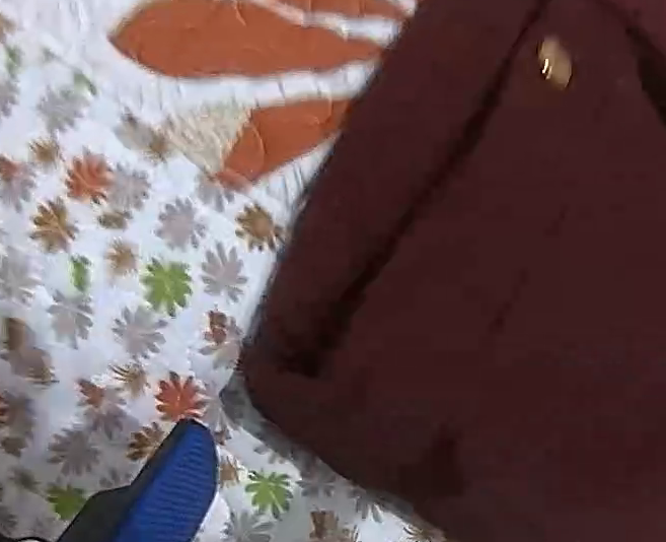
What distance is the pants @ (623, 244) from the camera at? 19.6 cm.
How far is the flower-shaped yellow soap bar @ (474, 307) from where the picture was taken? Flower-shaped yellow soap bar not visible.
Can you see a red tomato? No.
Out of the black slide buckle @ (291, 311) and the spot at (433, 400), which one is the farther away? No black slide buckle in view.
